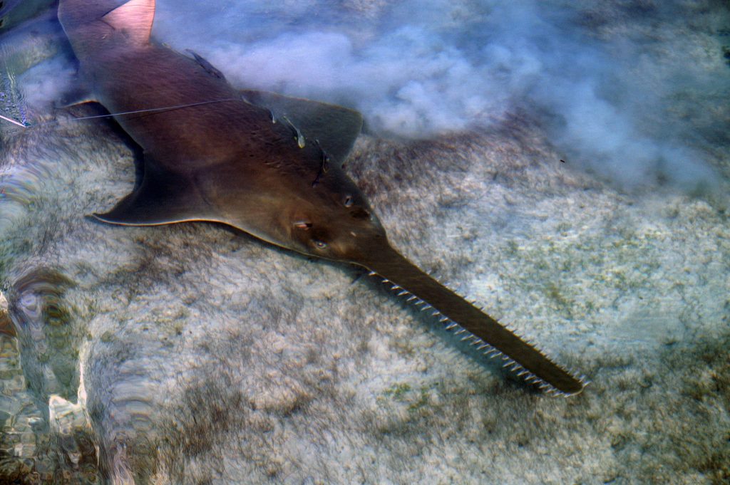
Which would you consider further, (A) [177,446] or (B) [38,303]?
(B) [38,303]

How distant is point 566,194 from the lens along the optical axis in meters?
3.41

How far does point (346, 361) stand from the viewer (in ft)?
8.73

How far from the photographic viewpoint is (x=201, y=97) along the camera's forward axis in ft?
11.4

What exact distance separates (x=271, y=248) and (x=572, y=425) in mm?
2151

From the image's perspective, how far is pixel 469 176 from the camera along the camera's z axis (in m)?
3.57

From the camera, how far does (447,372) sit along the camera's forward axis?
261cm

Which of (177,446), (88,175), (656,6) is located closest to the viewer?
(177,446)

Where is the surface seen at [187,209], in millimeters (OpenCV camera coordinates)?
(-1193, -225, 2971)

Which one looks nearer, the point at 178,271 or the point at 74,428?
the point at 74,428

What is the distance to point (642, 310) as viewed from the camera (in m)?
2.78

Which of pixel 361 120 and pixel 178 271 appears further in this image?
pixel 361 120

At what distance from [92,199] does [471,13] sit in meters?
4.67

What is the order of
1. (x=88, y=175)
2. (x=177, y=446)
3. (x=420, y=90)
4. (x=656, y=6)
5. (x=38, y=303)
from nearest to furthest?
(x=177, y=446), (x=38, y=303), (x=88, y=175), (x=420, y=90), (x=656, y=6)

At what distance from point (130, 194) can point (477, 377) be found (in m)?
2.65

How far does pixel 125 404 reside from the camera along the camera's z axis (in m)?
2.38

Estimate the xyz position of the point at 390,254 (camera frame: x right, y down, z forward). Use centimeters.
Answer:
(15, 7, 270)

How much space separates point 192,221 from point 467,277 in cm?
200

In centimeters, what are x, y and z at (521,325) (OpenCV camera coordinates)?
(97, 51, 275)

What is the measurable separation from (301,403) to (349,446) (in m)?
0.35

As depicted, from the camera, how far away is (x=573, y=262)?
9.89ft

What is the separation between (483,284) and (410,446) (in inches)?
44.3

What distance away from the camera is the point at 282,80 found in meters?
4.62
